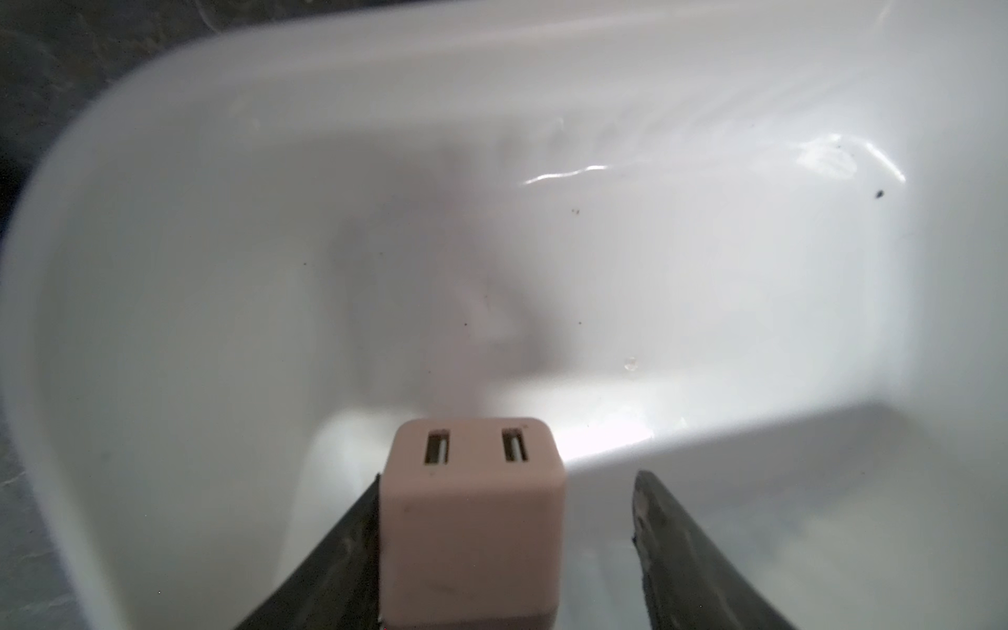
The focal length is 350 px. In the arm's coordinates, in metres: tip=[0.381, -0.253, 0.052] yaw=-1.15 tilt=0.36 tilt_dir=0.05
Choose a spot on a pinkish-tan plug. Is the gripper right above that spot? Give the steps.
Pinkish-tan plug: pixel (474, 480)
Where the gripper would land: (494, 441)
Gap right in the picture ~ -0.010 m
Gap up in the picture ~ 0.021 m (measured parallel to the ground, though from here the point appears below the landing spot)
Picture right, in the arm's axes = (cos(yaw), sin(yaw)) = (cos(-1.15), sin(-1.15)) = (0.408, -0.913)
Picture up, in the arm's axes = (-sin(yaw), cos(yaw)) = (0.913, 0.408)
Move = gap right * picture right + gap up * picture up = -0.010 * (0.408, -0.913) + 0.021 * (0.913, 0.408) = (0.015, 0.018) m
Target = tip + move = (0.381, -0.253) + (0.015, 0.018) = (0.396, -0.235) m
Length of the move = sqrt(0.015**2 + 0.018**2) = 0.023 m
Lined up (within 0.02 m)? 0.023 >= 0.02, so no
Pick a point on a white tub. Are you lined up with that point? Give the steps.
White tub: pixel (652, 224)
Where the gripper would land: (494, 441)
Gap right in the picture ~ 0.053 m
Gap up in the picture ~ 0.072 m
Picture right, in the arm's axes = (cos(yaw), sin(yaw)) = (cos(-1.15), sin(-1.15)) = (0.408, -0.913)
Picture up, in the arm's axes = (-sin(yaw), cos(yaw)) = (0.913, 0.408)
Move = gap right * picture right + gap up * picture up = 0.053 * (0.408, -0.913) + 0.072 * (0.913, 0.408) = (0.087, -0.019) m
Target = tip + move = (0.381, -0.253) + (0.087, -0.019) = (0.468, -0.272) m
Length of the move = sqrt(0.087**2 + (-0.019)**2) = 0.089 m
Lined up (within 0.02 m)? 0.089 >= 0.02, so no
